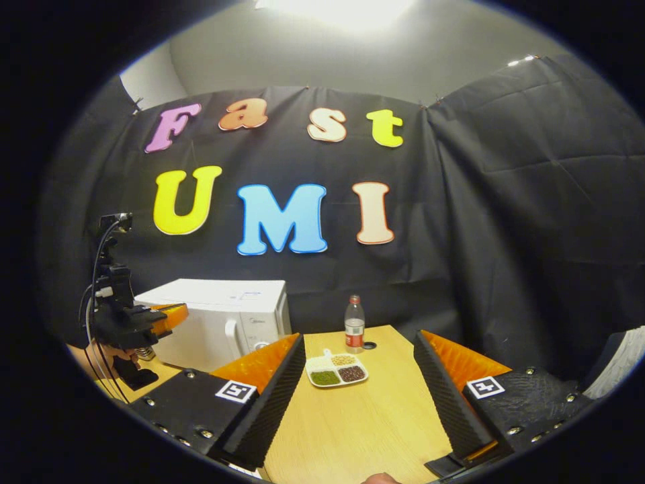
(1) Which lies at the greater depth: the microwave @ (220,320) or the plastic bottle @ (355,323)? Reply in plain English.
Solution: The plastic bottle is further.
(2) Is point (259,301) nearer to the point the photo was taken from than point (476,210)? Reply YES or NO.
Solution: YES
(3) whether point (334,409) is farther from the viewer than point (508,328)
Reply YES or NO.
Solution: NO
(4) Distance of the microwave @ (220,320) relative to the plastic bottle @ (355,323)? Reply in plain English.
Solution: approx 40.0 centimeters
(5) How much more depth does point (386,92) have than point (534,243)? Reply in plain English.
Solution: Estimated 51.3 centimeters.
